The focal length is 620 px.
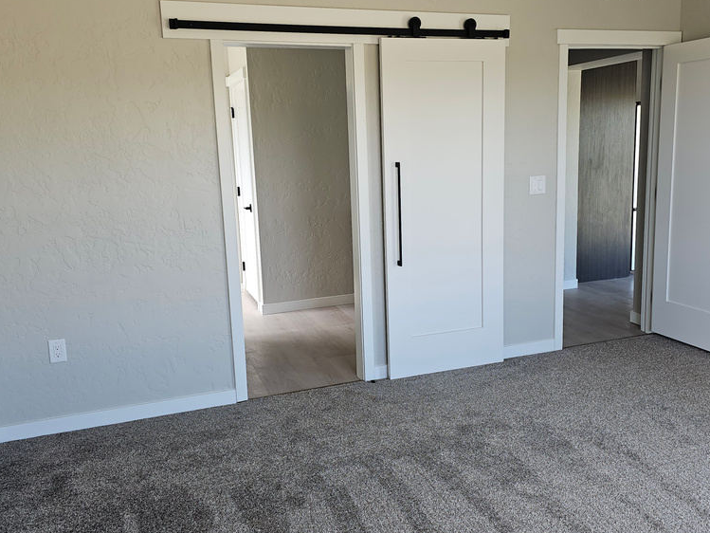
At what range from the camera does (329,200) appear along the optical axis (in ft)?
18.9

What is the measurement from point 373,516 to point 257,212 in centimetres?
359

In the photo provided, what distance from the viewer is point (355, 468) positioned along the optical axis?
9.30ft

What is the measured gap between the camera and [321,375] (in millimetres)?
4083

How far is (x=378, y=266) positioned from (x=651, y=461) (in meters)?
1.83

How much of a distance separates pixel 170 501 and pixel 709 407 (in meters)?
2.78

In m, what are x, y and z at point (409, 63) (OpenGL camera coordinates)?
(0.32, 1.19, -3.60)

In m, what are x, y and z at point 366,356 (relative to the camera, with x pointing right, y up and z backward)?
(0.07, -0.56, -3.89)

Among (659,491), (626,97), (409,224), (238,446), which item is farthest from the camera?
(626,97)

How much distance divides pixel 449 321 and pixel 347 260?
213 cm

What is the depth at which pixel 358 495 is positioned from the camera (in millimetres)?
2618

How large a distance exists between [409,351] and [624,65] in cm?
403

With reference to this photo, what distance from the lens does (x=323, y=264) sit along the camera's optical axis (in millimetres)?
5888

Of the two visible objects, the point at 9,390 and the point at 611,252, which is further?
the point at 611,252

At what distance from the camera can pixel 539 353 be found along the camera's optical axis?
429cm

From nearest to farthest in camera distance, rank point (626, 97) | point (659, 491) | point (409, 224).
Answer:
point (659, 491), point (409, 224), point (626, 97)

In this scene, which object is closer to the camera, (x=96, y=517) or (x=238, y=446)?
(x=96, y=517)

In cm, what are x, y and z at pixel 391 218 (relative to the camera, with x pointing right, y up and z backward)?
(23, 29, -375)

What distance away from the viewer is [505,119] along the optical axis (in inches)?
155

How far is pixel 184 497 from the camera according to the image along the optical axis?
8.76 feet

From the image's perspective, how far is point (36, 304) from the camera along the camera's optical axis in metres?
3.24

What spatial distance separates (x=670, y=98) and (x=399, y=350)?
2.53 m
